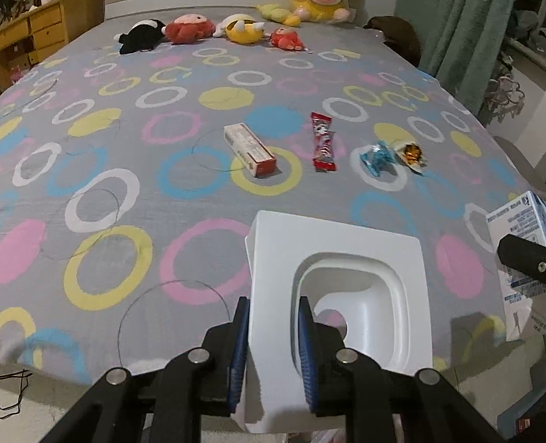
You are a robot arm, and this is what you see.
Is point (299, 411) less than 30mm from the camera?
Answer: No.
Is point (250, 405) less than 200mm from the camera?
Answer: Yes.
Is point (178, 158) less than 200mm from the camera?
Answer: No.
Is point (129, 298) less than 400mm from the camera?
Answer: Yes.
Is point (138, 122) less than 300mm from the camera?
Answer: No.
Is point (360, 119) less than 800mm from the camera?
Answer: Yes.
